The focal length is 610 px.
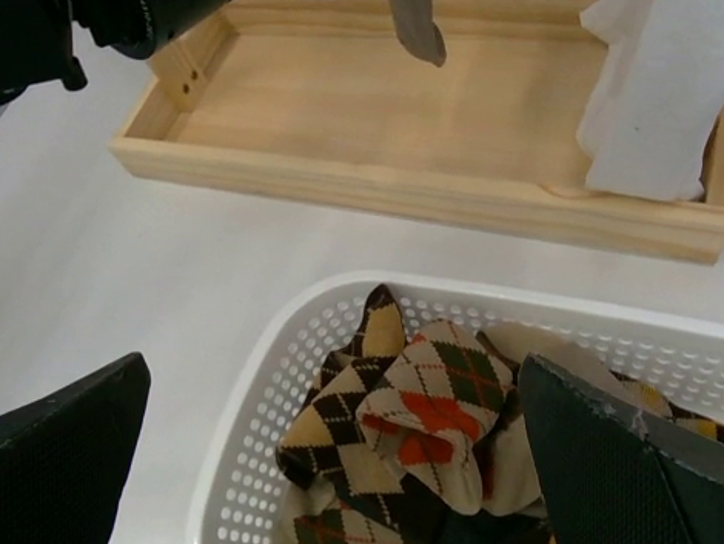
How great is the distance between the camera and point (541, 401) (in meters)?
0.14

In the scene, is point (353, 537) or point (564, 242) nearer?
point (353, 537)

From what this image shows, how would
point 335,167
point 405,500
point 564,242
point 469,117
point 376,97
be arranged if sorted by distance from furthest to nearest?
1. point 376,97
2. point 469,117
3. point 335,167
4. point 564,242
5. point 405,500

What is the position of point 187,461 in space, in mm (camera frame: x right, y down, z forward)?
(-139, 150, 472)

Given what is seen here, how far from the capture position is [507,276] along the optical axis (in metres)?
0.48

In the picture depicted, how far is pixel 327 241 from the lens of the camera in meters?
0.54

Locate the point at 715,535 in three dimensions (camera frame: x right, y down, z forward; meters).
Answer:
(0.043, 0.032, 0.073)

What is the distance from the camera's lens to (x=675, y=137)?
1.047 feet

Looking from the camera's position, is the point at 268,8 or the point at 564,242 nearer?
the point at 564,242

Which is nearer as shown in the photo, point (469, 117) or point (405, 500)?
point (405, 500)

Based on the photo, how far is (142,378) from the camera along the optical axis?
144 millimetres

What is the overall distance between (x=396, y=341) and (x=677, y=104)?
0.663ft

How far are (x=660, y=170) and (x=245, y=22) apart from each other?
0.53 meters

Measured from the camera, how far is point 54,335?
58.0 centimetres

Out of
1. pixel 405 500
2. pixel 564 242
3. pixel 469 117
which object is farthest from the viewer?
pixel 469 117

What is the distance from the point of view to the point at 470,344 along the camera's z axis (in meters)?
0.35

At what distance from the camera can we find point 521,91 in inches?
22.21

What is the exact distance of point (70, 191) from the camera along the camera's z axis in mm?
685

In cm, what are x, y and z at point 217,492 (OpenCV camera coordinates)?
(-9.0, 13.7, 37.0)

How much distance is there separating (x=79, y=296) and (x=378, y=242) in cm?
31.0

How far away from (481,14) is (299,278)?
0.31 meters

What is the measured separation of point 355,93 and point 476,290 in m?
0.32

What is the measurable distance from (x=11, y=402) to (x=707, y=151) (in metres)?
0.62
